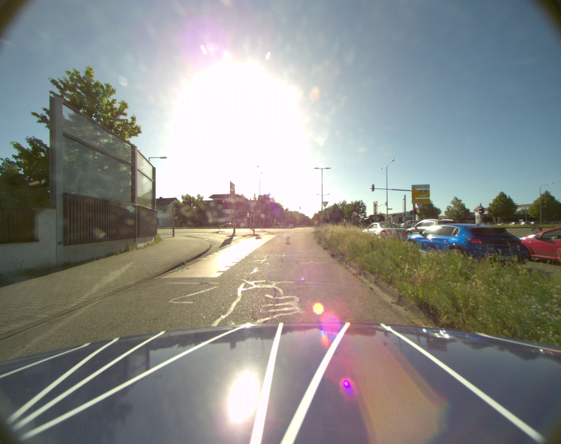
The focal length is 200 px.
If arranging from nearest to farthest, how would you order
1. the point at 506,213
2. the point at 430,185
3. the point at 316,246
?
the point at 316,246, the point at 430,185, the point at 506,213

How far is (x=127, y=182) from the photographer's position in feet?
32.7

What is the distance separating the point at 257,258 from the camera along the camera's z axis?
358 inches

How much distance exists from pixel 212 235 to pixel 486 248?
23.0 m

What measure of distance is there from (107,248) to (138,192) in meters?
3.95

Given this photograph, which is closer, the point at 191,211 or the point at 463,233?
the point at 463,233

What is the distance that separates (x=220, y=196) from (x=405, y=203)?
58.4 meters

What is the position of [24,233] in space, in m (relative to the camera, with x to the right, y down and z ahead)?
(-7.45, 0.27, 5.72)

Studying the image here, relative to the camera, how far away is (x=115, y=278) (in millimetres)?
6037

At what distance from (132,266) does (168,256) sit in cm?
214

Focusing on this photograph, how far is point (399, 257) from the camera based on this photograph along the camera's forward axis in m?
6.09

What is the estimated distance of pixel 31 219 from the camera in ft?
19.2

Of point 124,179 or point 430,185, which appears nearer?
point 124,179

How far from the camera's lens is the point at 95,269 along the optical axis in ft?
22.3

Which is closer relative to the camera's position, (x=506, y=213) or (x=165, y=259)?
(x=165, y=259)

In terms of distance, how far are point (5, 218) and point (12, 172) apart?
7.12 feet

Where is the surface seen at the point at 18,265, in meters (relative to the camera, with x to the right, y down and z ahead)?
(-7.35, 1.15, 5.51)

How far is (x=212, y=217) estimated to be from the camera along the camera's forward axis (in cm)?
6571

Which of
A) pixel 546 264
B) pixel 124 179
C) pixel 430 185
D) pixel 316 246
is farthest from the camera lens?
pixel 430 185

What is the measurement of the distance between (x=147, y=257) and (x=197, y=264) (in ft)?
8.91

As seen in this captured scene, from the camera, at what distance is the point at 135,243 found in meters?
10.4

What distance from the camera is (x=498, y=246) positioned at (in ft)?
19.3

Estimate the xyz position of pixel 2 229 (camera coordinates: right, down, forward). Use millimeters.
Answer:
(-7506, 154, 5307)
